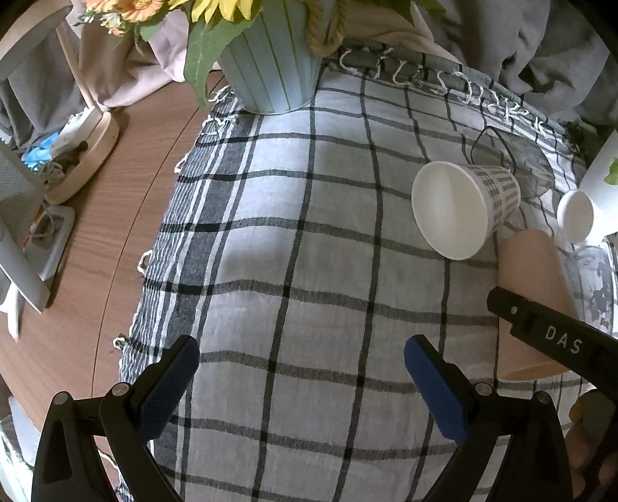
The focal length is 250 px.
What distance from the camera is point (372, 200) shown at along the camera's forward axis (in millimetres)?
205

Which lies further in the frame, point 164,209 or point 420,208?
point 164,209

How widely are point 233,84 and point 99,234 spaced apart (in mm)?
222

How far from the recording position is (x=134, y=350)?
157 mm

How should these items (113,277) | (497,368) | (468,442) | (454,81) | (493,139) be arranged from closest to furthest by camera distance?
(468,442), (497,368), (113,277), (493,139), (454,81)

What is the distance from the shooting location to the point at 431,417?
0.14 meters

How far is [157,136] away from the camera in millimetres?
264

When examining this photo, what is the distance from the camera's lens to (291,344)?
0.528 ft

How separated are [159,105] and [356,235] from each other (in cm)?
37.2

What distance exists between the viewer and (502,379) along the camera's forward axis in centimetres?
14.1

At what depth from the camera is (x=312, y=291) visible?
0.573 ft

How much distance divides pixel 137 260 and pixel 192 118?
0.20 metres

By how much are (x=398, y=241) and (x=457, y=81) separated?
296 mm

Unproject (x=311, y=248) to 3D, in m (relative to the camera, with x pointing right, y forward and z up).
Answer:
(0.002, 0.187, 0.002)

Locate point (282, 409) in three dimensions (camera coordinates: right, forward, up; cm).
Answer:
(-1.7, 14.3, -10.6)

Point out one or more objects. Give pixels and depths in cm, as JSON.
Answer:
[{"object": "blue flower pot", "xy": [276, 54], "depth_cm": 17.6}, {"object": "checked cloth", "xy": [304, 233], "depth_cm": 19.2}]

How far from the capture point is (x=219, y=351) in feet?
0.52

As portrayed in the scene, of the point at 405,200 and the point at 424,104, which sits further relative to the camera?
the point at 424,104
